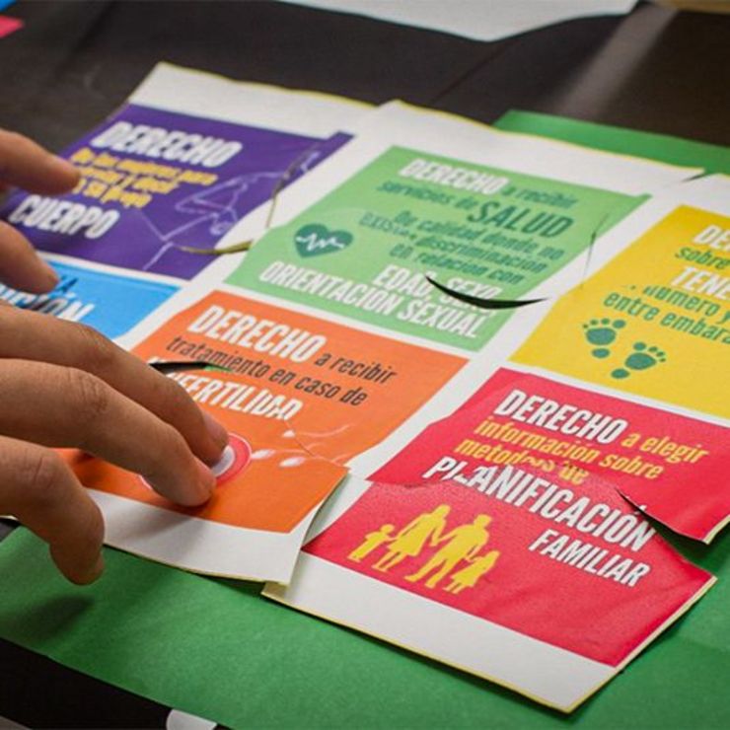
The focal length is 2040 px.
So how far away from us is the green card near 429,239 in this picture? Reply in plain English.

Along the camera's viewing axis, the green card near 429,239 is 56.1 centimetres out.

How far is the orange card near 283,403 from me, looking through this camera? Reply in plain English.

The orange card near 283,403 lies at roughly 50.2 centimetres from the camera.

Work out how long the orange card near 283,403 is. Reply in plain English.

Tip to tip, the orange card near 283,403 measures about 9.9 centimetres.

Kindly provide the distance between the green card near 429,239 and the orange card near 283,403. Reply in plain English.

As the crow flies, the green card near 429,239 to the orange card near 283,403 is 8.3 centimetres.

